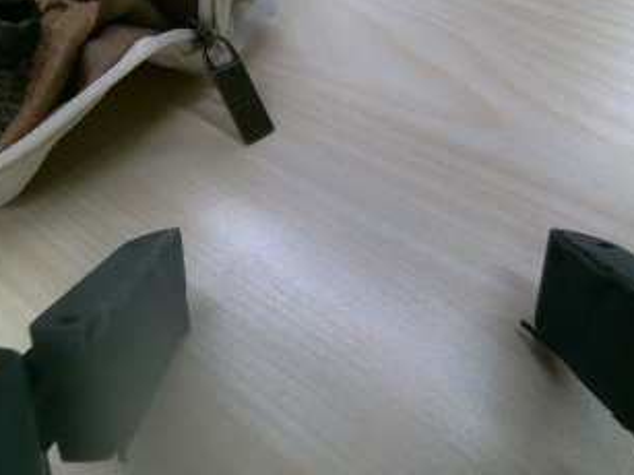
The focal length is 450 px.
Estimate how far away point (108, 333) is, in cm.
6.1
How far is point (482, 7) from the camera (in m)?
0.165
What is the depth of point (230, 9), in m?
0.126
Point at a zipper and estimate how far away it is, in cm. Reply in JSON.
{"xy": [228, 73], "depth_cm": 12.2}
